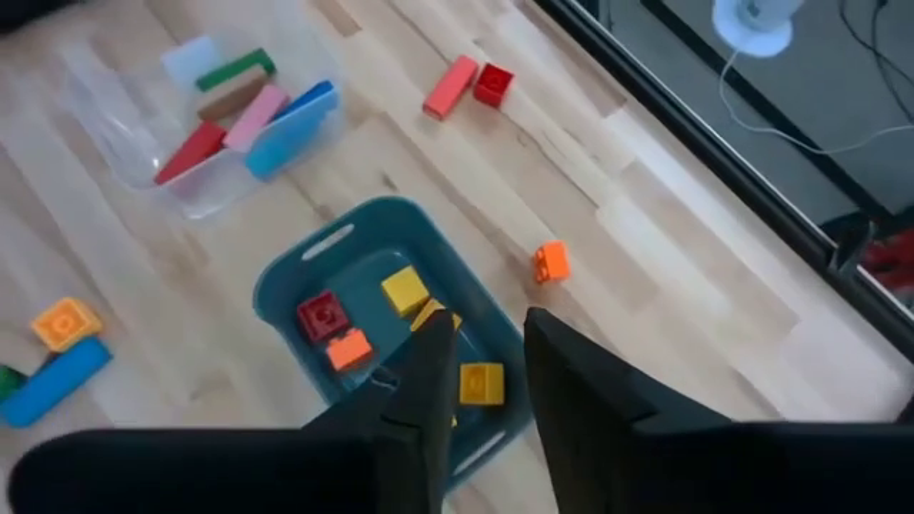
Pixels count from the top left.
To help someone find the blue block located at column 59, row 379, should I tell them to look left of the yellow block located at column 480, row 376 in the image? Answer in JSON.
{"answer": "yes"}

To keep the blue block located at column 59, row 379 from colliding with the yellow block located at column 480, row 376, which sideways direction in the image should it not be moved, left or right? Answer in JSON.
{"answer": "right"}

